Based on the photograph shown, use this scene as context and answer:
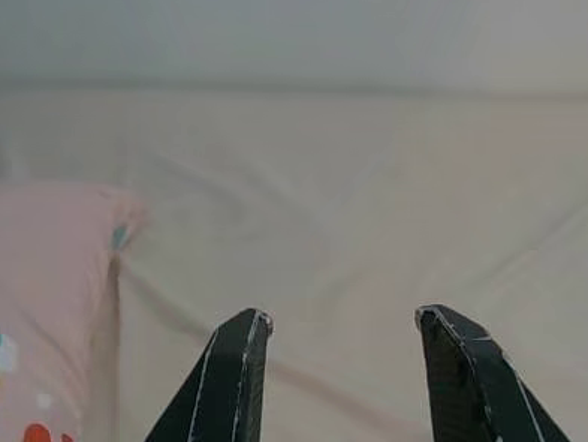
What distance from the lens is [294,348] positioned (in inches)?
22.95

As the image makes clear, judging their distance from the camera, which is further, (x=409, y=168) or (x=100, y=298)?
(x=409, y=168)

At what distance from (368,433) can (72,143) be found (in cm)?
55.6

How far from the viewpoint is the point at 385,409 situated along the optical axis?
0.536 metres

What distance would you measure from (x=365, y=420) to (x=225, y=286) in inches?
8.08

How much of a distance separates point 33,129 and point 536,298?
0.680 meters

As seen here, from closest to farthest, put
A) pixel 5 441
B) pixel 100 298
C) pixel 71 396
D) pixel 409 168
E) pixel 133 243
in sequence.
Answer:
pixel 5 441
pixel 71 396
pixel 100 298
pixel 133 243
pixel 409 168

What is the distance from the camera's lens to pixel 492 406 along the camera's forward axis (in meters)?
0.078

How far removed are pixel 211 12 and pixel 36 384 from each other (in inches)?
24.81

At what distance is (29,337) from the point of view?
1.539 ft

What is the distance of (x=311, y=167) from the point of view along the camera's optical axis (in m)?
0.827

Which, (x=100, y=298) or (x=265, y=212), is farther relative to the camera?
(x=265, y=212)

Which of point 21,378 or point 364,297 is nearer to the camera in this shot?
point 21,378

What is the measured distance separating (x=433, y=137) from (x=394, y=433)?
51.4cm

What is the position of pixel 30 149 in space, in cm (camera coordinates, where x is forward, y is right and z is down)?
(81.3, -34.6, -9.4)

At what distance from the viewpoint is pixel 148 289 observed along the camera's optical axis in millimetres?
633

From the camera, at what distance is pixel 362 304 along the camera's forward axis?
0.636m

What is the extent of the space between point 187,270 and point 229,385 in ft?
1.923

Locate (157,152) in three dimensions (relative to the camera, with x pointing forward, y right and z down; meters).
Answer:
(0.825, -0.182, -0.092)

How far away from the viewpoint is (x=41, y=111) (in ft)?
2.904

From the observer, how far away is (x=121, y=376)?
55.2cm

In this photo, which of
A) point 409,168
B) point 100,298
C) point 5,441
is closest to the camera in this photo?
point 5,441

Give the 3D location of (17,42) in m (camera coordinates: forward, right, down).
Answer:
(0.900, -0.403, -0.259)
